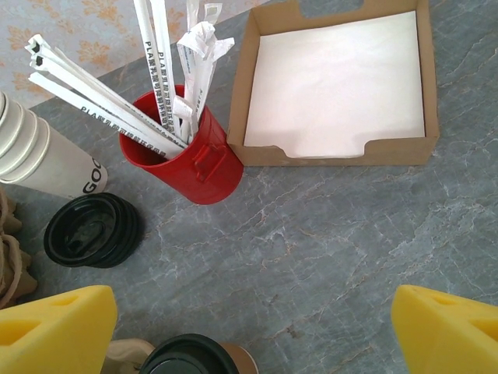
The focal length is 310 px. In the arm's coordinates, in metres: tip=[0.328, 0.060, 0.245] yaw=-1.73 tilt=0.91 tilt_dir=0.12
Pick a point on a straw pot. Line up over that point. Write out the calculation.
Straw pot: at (195, 167)
Spot straight below the gripper: (332, 311)
Gap right in the image ≈ -0.107 m
Gap up in the image ≈ 0.128 m
Image right, in the arm's axes = (cos(yaw), sin(yaw)) = (cos(-1.73), sin(-1.73)) = (-0.159, -0.987)
Image up, in the arm's axes = (-sin(yaw), cos(yaw)) = (0.987, -0.159)
Move = gap right × image right + gap up × image up = -0.107 × (-0.159, -0.987) + 0.128 × (0.987, -0.159) = (0.143, 0.085) m
New position = tip + move = (0.328, 0.060) + (0.143, 0.085) = (0.471, 0.145) m
Distance to move = √(0.143² + 0.085²) = 0.166 m
Lined up before the move (within 0.02 m)? 0.166 ≥ 0.02, so no
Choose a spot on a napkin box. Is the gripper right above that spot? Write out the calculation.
Napkin box: at (405, 150)
Spot straight below the gripper: (332, 311)
Gap right in the image ≈ 0.088 m
Gap up in the image ≈ 0.141 m
Image right, in the arm's axes = (cos(yaw), sin(yaw)) = (cos(-1.73), sin(-1.73)) = (-0.159, -0.987)
Image up, in the arm's axes = (-sin(yaw), cos(yaw)) = (0.987, -0.159)
Move = gap right × image right + gap up × image up = 0.088 × (-0.159, -0.987) + 0.141 × (0.987, -0.159) = (0.125, -0.109) m
New position = tip + move = (0.328, 0.060) + (0.125, -0.109) = (0.453, -0.049) m
Distance to move = √(0.125² + (-0.109)²) = 0.166 m
Lined up (within 0.02 m)? 0.166 ≥ 0.02, so no
